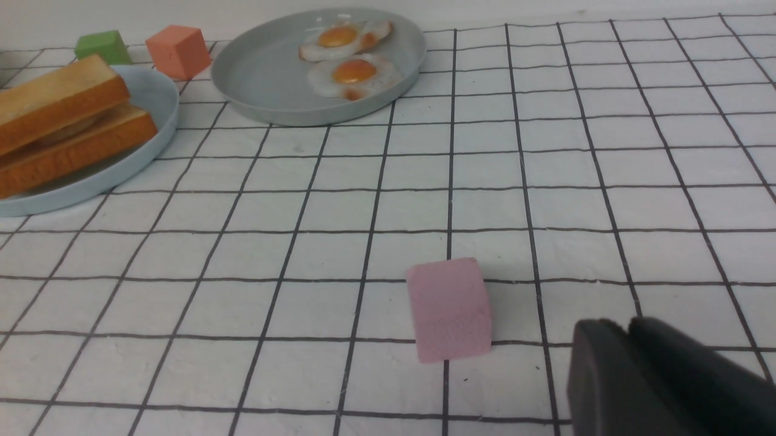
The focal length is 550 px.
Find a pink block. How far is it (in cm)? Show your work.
Position in the image: (452, 309)
Opposite edges: (443, 261), (458, 358)
Size in pixels = sqrt((458 - 443)**2 + (358 - 261)**2) = 98 px
Physical size ~ 4.7 cm
Distance from the camera = focal length * physical size / size in pixels = 550 * 4.7 / 98 = 26.4 cm
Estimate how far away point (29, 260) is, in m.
0.350
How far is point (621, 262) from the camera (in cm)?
30.4
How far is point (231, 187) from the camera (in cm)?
38.7
